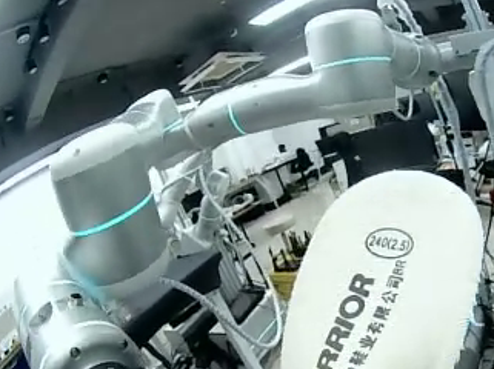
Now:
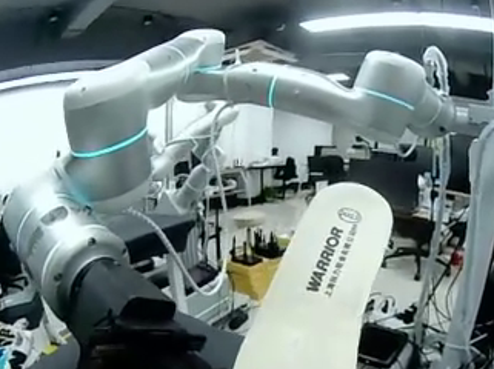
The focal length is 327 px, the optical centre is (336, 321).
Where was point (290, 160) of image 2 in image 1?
[300, 151]
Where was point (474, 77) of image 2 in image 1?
[443, 9]
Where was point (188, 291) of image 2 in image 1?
[238, 321]
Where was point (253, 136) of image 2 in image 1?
[254, 142]
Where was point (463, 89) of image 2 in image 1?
[437, 25]
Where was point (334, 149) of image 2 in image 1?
[338, 126]
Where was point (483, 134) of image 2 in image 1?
[478, 63]
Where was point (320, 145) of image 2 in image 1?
[323, 126]
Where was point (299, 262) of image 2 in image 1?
moved
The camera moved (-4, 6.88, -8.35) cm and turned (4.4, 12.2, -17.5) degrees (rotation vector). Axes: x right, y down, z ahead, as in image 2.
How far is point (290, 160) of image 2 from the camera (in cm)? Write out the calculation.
Match in image 1: (300, 151)
Lens distortion: too large to triangulate
Depth by eye ≈ 584.5 cm
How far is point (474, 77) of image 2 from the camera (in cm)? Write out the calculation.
Match in image 1: (443, 9)
Lens distortion: too large to triangulate
Depth by eye ≈ 348.7 cm
